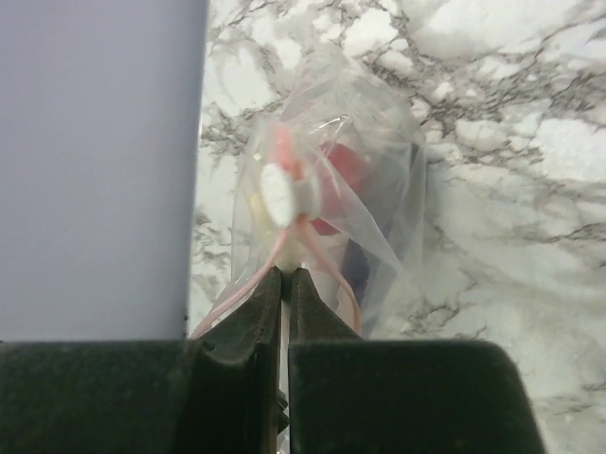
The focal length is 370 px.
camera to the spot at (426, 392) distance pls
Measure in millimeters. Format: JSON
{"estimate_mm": 31}
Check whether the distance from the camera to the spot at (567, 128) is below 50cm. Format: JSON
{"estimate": true}
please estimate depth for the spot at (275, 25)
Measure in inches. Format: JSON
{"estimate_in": 16.7}
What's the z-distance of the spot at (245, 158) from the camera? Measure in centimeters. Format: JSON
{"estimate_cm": 46.6}
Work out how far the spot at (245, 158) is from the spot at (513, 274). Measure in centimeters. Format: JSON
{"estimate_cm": 32.3}
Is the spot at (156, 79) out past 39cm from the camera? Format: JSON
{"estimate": true}
